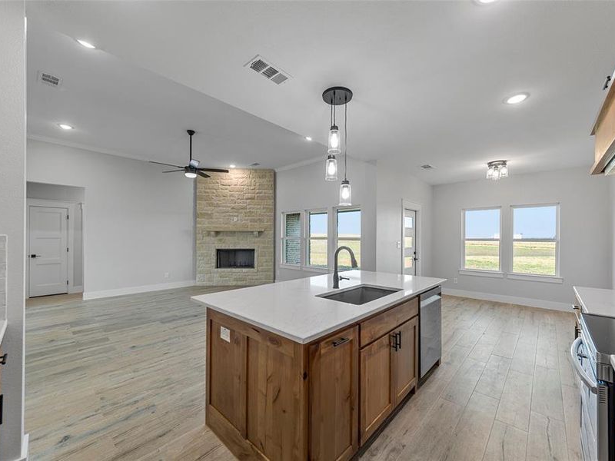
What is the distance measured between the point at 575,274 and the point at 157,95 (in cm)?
702

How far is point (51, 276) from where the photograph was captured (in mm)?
6226

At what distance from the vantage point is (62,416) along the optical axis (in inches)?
82.5

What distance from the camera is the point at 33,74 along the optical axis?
9.67 ft

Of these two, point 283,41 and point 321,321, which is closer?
point 321,321

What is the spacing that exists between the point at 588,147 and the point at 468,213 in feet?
8.22

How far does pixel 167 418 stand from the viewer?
2049 mm

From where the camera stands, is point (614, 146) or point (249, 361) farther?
point (249, 361)

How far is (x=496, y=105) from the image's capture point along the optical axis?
8.50ft

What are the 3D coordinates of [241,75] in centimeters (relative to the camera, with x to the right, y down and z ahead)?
(-51, -120, 216)

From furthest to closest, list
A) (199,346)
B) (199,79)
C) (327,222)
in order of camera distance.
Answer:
(327,222), (199,346), (199,79)

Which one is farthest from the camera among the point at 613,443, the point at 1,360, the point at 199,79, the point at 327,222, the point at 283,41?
the point at 327,222

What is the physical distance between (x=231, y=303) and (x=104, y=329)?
3195mm

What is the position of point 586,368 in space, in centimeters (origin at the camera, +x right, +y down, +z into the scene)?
(142, 70, 135)

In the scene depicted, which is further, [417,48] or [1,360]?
[417,48]

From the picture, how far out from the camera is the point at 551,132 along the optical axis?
3.20 metres

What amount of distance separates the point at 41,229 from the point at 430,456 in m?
7.96

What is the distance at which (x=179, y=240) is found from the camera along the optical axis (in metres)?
6.79

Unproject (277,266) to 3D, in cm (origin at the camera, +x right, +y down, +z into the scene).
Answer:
(-74, 89, 692)

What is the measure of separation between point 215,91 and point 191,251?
17.5ft

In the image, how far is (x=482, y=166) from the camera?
15.6 feet

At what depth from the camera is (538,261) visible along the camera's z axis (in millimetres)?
5090

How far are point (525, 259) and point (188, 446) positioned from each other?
614 centimetres
